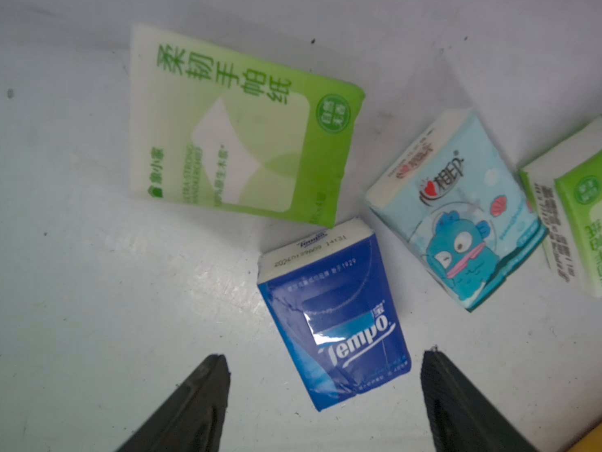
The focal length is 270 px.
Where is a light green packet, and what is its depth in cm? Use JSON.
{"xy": [242, 124], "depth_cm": 8.9}
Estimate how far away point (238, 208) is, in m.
0.098
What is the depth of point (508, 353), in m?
0.180
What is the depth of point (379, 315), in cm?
11.9
